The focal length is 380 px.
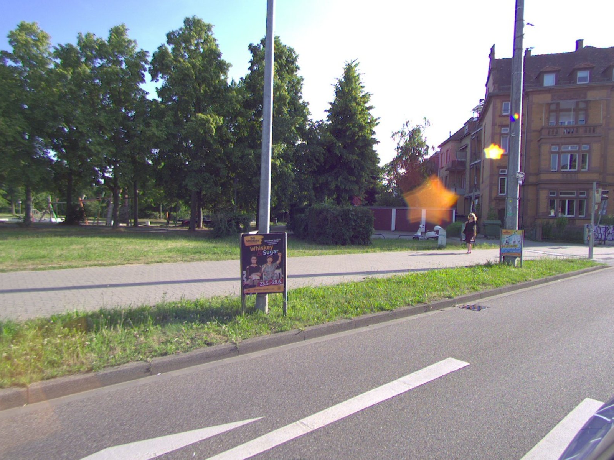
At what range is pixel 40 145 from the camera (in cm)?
2132

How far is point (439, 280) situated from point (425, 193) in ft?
170

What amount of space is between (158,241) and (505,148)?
3583 centimetres

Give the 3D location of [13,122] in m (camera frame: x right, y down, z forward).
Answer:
(-15.47, -5.47, 19.70)

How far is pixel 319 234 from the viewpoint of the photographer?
1893 centimetres

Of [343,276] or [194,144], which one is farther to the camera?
[194,144]

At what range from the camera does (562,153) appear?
1271 inches

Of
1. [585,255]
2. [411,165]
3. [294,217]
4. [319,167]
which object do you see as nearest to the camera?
[585,255]

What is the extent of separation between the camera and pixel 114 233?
783 inches

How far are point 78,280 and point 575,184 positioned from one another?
36.6 meters

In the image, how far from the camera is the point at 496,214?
1327 inches

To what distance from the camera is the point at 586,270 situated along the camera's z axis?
516 inches

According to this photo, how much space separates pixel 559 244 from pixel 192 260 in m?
23.3

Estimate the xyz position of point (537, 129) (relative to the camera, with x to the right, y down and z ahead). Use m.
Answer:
(20.25, -8.53, 33.76)

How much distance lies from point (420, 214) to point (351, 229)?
21192 millimetres

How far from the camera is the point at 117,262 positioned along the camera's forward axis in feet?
30.9

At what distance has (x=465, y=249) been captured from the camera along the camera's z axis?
696 inches

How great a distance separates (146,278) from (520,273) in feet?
31.4

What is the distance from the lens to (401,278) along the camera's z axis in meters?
8.90

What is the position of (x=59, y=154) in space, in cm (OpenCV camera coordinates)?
(-1539, -450, 2330)

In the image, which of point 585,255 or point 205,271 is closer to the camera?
point 205,271

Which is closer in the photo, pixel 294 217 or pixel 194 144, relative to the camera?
pixel 194 144

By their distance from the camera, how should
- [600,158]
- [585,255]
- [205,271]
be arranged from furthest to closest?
1. [600,158]
2. [585,255]
3. [205,271]
